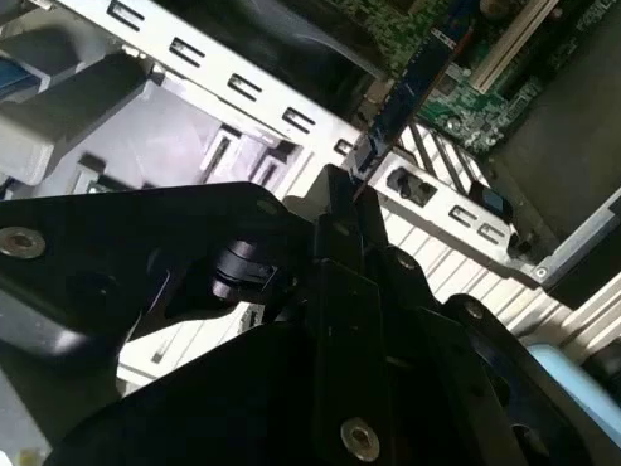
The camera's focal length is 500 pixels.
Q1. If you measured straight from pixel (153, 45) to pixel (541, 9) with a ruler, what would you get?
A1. 0.234 meters.

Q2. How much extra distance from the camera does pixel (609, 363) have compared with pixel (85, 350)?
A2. 0.394 meters.

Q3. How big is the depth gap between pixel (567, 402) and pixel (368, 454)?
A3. 0.034 meters.

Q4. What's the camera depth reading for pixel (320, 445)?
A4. 0.061 meters.

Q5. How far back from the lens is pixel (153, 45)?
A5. 0.166 meters.

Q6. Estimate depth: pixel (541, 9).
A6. 0.284 meters.

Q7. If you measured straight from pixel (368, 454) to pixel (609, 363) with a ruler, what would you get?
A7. 0.494 meters.

